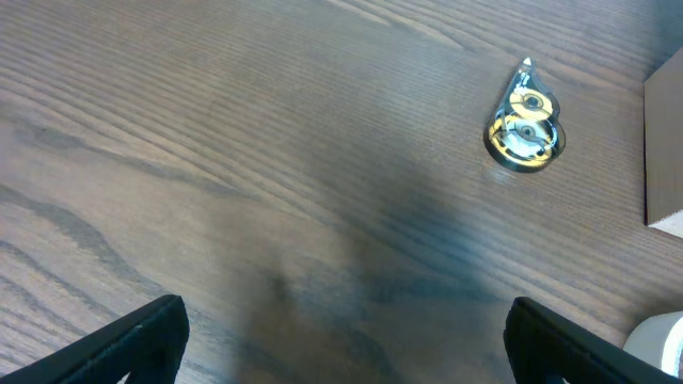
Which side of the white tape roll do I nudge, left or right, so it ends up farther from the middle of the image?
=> left
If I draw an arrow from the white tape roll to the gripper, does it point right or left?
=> left
